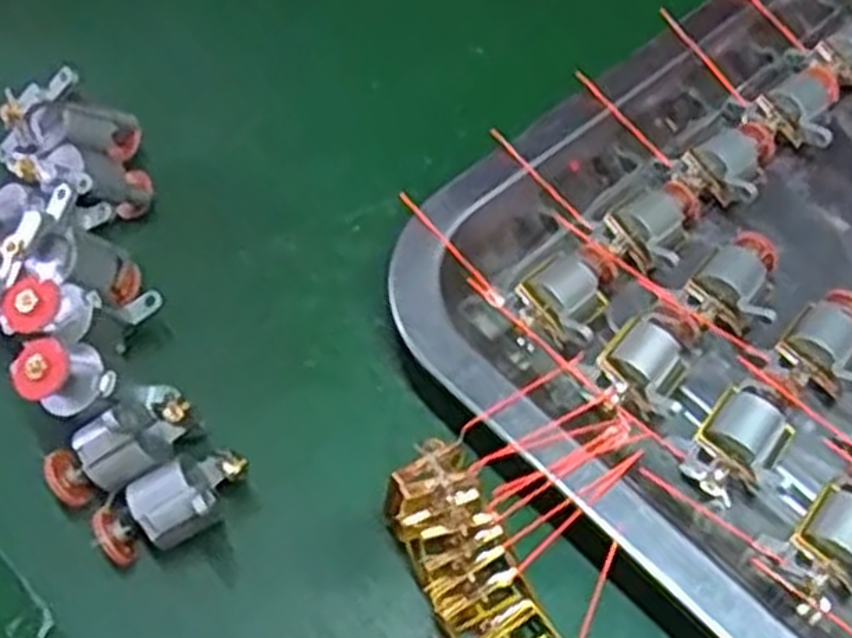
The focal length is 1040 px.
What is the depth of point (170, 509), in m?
0.22
